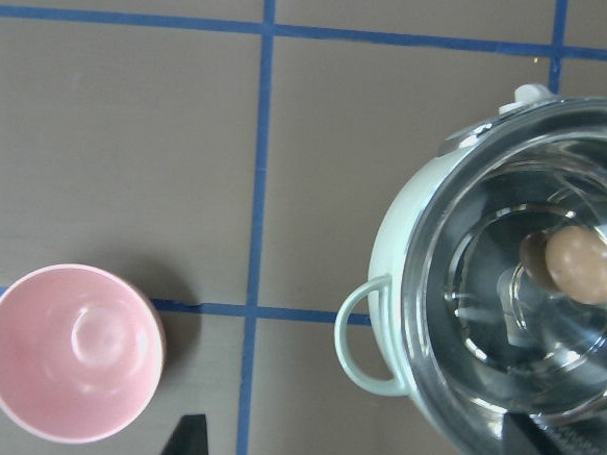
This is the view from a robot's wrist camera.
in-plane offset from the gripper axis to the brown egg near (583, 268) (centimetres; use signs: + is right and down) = (18, -3)
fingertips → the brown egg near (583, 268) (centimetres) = 25
